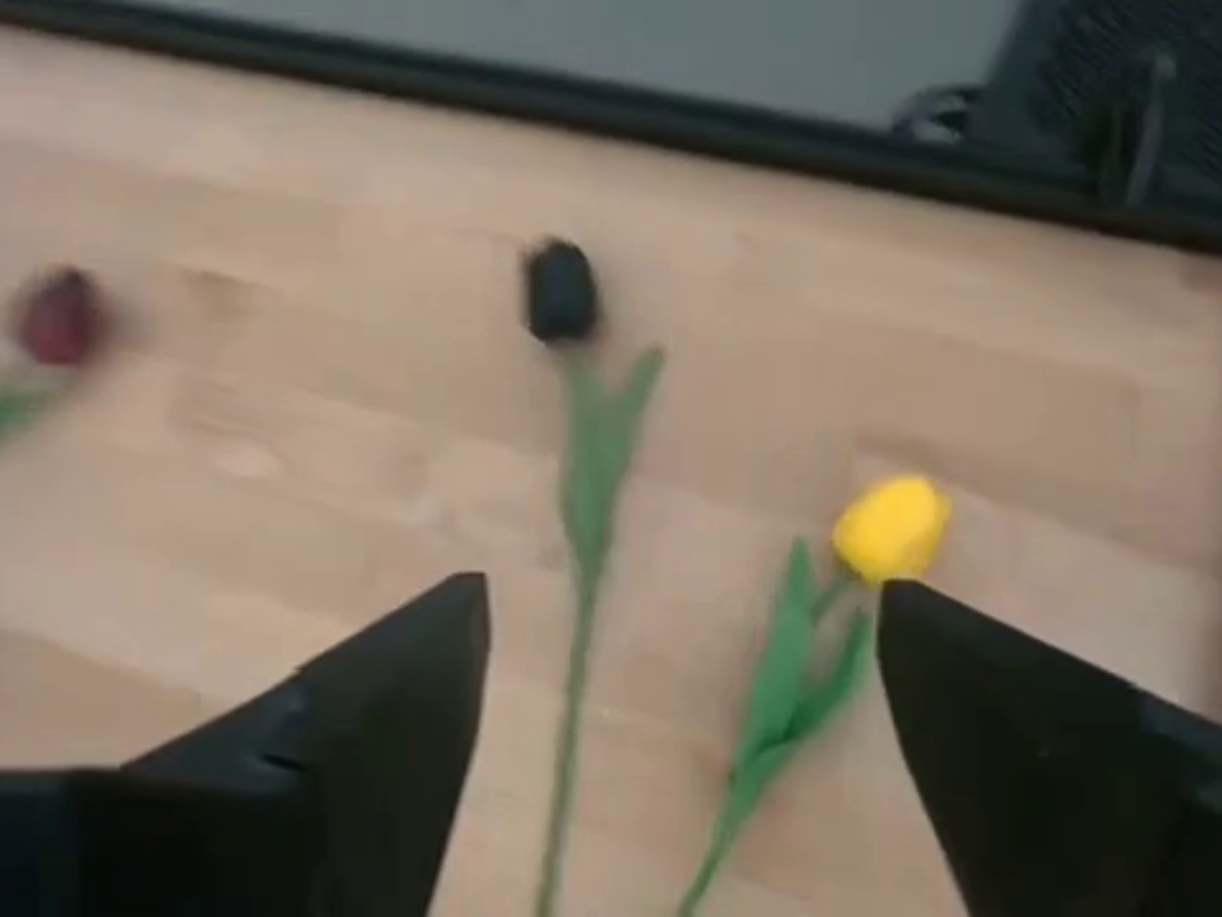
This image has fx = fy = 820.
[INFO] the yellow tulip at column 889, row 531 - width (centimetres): 4.4
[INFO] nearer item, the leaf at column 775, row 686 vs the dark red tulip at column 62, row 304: leaf
